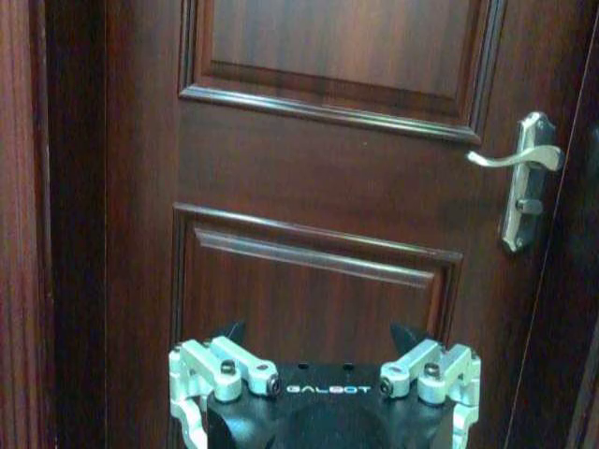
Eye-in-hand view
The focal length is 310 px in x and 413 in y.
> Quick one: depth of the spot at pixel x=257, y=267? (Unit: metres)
0.499 m
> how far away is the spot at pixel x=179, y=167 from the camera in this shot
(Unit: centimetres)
48.4 cm
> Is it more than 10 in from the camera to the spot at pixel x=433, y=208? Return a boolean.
True
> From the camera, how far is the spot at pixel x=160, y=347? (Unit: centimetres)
53.3 cm
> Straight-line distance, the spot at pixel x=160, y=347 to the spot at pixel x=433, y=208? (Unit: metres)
0.487 m
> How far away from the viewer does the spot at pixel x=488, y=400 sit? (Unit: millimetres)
497 mm
